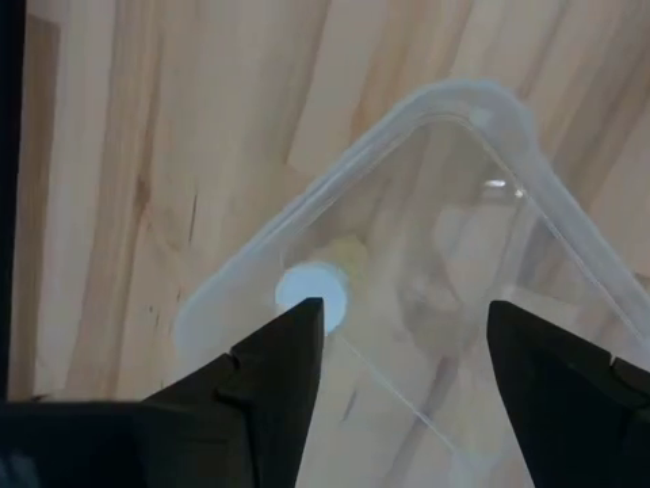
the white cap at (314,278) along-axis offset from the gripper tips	4 cm
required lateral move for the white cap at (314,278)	left
